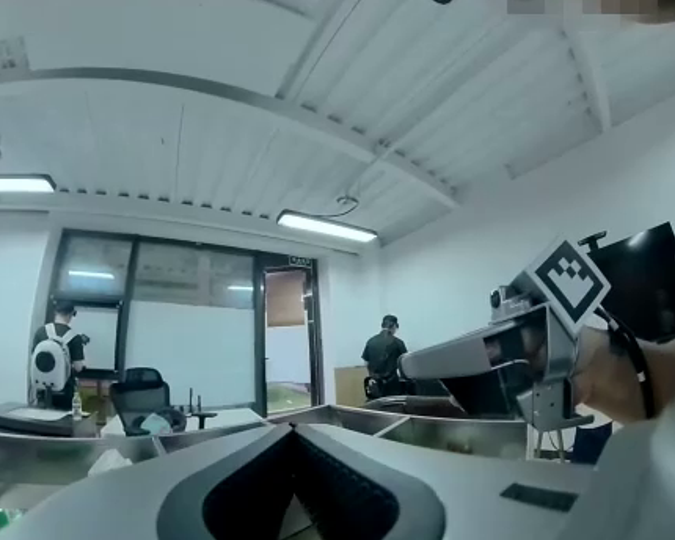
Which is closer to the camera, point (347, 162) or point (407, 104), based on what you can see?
point (407, 104)

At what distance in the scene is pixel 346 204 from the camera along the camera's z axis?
120.29 inches

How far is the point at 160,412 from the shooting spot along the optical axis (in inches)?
41.06

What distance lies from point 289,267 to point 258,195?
1307 millimetres

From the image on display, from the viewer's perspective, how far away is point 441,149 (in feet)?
7.39

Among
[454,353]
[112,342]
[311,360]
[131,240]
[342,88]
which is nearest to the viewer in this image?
[454,353]

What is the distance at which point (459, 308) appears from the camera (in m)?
2.67

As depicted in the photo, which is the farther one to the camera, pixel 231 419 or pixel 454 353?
pixel 231 419

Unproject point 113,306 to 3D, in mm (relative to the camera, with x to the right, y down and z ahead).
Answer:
(-2558, 342, 1985)

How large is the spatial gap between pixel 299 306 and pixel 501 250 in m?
2.72

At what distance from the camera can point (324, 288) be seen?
3.77 m

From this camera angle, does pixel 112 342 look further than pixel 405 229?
No

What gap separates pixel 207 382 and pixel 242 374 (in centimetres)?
45.6

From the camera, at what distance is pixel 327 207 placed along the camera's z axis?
10.272 feet

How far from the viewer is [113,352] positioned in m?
1.82

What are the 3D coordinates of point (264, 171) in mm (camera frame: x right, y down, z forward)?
(-732, -1048, 2360)

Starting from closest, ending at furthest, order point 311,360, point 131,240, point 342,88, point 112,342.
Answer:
point 342,88
point 112,342
point 131,240
point 311,360

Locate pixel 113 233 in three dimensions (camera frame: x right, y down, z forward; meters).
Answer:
(-2.784, -0.588, 2.237)

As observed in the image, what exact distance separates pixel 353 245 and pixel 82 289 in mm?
3893

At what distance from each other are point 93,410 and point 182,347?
4.297ft

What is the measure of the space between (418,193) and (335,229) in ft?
3.83

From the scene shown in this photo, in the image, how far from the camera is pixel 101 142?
1.41 metres

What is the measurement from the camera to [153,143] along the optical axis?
1.66 meters
